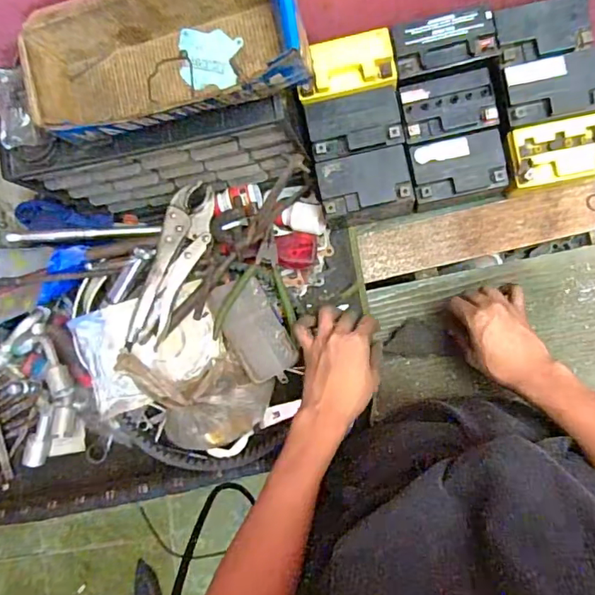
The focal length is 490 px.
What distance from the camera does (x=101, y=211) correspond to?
0.683 metres

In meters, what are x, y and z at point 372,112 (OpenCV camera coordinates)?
(0.090, -0.218, 0.567)

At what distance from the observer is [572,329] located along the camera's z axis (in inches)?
23.79

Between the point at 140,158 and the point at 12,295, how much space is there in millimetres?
326

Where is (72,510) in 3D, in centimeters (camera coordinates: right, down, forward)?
(-29.2, 28.1, 70.3)

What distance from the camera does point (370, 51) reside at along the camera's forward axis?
1.794 ft

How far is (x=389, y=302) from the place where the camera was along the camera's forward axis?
0.660 meters

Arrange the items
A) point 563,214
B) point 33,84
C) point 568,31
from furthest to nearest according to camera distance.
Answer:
point 563,214, point 568,31, point 33,84

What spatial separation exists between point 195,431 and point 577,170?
1.770 feet

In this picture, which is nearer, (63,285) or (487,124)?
(487,124)

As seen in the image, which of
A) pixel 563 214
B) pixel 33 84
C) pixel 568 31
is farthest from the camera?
pixel 563 214

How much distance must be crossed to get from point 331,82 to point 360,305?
278mm

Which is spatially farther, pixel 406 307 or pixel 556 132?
pixel 406 307

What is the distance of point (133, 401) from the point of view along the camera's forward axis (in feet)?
2.062

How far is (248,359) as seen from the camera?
0.610 meters

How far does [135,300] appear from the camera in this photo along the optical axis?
62.8 cm

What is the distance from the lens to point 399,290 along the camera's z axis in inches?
25.98

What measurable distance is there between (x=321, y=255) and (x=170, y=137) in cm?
24.6

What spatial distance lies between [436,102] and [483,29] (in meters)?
0.092

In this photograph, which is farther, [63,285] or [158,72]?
[63,285]

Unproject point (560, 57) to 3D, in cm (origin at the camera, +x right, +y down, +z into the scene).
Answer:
(29.9, -27.2, 52.0)

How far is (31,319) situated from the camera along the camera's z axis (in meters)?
0.723

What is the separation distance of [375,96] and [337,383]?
333 mm
